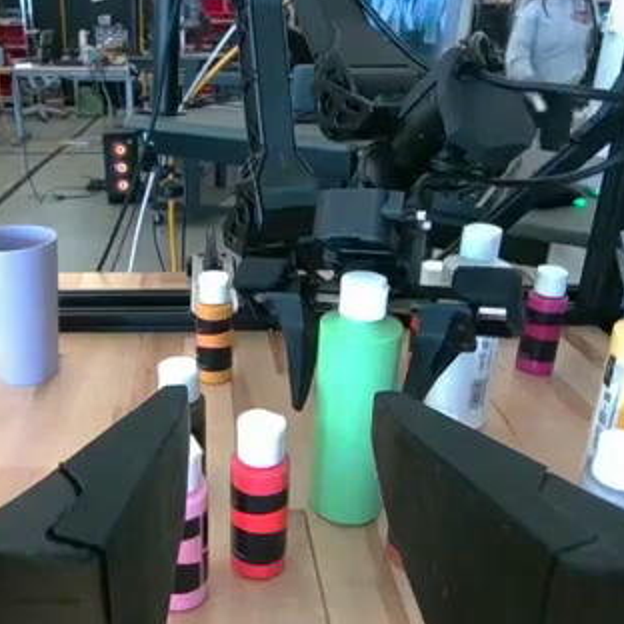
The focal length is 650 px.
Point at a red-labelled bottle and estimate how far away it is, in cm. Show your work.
Pixel: (261, 459)
Edges: (231, 494), (287, 494)
Size in pixels = 287 - 231 = 56 px
Real size ≈ 3.1 cm
Depth = focal length * real size / size in pixels = 650 * 3.1 / 56 = 36.0 cm
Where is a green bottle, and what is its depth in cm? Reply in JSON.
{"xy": [359, 365], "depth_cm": 38.3}
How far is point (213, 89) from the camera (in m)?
1.225
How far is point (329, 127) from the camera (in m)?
0.477
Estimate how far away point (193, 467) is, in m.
0.327
